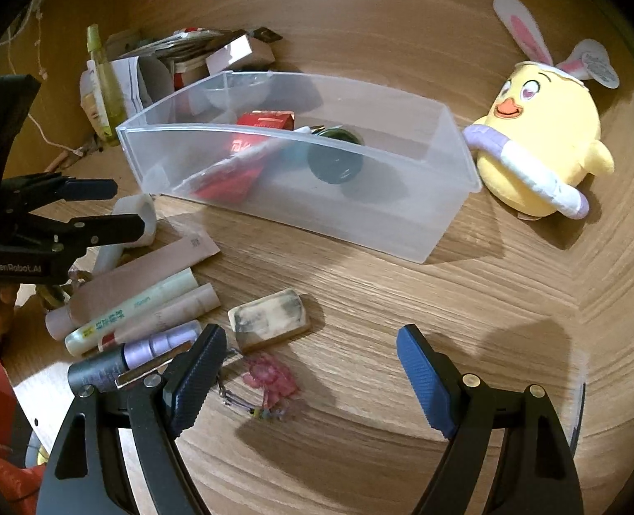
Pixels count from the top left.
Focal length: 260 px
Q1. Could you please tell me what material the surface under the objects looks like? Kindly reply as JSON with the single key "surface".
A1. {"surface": "wood grain"}

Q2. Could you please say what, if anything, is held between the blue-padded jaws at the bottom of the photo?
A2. Nothing, the jaws are open

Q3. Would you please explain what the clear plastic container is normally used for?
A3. It is normally used for storing and organizing small items.

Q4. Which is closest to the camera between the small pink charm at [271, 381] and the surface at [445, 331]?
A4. the small pink charm at [271, 381]

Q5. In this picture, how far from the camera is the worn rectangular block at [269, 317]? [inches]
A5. ~5.0 inches

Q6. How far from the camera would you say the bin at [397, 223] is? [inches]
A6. ~5.8 inches

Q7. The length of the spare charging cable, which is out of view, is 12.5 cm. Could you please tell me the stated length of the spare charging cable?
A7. 12.5 cm

